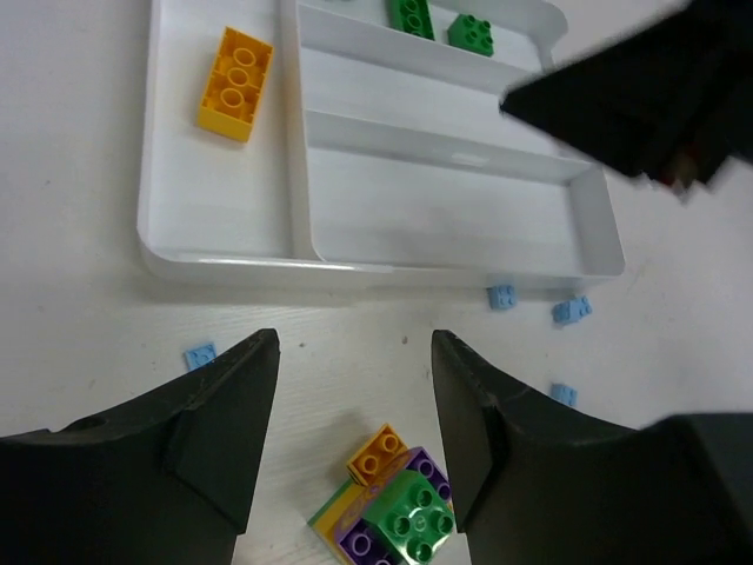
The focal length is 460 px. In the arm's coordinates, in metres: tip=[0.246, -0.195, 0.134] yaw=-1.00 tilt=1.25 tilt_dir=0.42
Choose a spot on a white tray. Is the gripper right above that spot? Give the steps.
White tray: at (419, 188)
Going straight down, the gripper lands at: (277, 385)
Offset right in the picture ≈ 0.094 m
Offset up in the picture ≈ 0.146 m
Picture right, in the arm's axes = (cos(yaw), sin(yaw)) = (cos(-1.00), sin(-1.00)) = (0.540, -0.841)
Picture up, in the arm's axes = (-sin(yaw), cos(yaw)) = (0.841, 0.540)
Move = offset right · picture right + offset up · picture up = 0.094 · (0.540, -0.841) + 0.146 · (0.841, 0.540) = (0.174, 0.000) m
New position = tip + move = (0.246, -0.195) + (0.174, 0.000) = (0.420, -0.195) m
Distance to move = √(0.174² + 0.000²) = 0.174 m
Lined up (within 0.02 m)? 0.174 ≥ 0.02, so no
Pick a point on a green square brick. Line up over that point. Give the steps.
Green square brick: at (419, 22)
Going straight down, the gripper lands at: (277, 385)
Offset right in the picture ≈ 0.090 m
Offset up in the picture ≈ 0.290 m
Picture right, in the arm's axes = (cos(yaw), sin(yaw)) = (cos(-1.00), sin(-1.00)) = (0.540, -0.841)
Picture up, in the arm's axes = (-sin(yaw), cos(yaw)) = (0.841, 0.540)
Move = offset right · picture right + offset up · picture up = 0.090 · (0.540, -0.841) + 0.290 · (0.841, 0.540) = (0.292, 0.081) m
New position = tip + move = (0.246, -0.195) + (0.292, 0.081) = (0.538, -0.114) m
Distance to move = √(0.292² + 0.081²) = 0.303 m
Lined up to begin with (within 0.02 m)? 0.303 ≥ 0.02, so no
